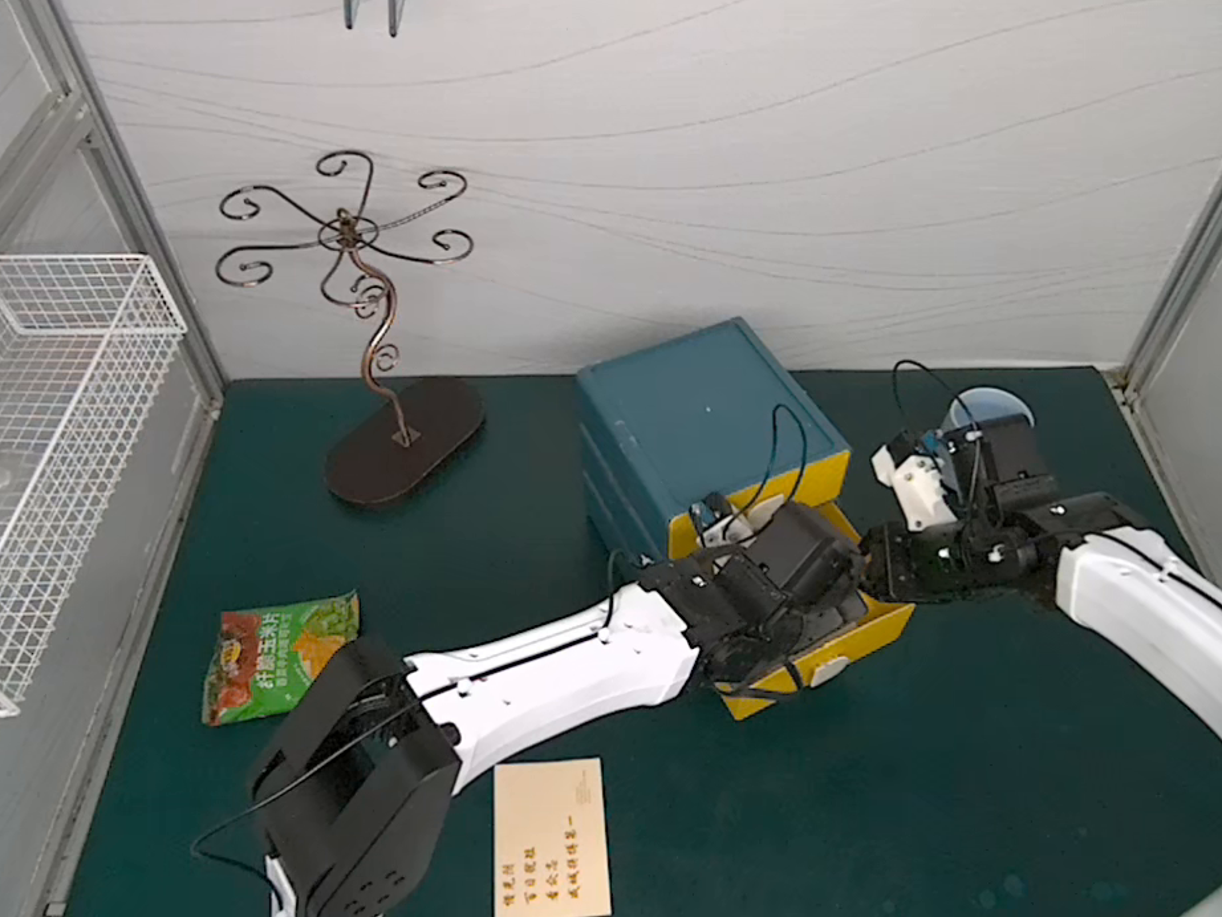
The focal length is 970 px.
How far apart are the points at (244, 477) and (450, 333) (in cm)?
29.5
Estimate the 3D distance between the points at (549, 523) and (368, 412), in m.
0.273
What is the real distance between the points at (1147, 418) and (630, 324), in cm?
69.2
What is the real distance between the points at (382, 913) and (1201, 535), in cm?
103.8
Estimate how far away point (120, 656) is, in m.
1.042
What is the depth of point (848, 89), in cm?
97.5
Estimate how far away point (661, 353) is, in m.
0.957
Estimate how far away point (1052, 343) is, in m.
1.233
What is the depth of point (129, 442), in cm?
73.8
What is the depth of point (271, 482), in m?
1.113
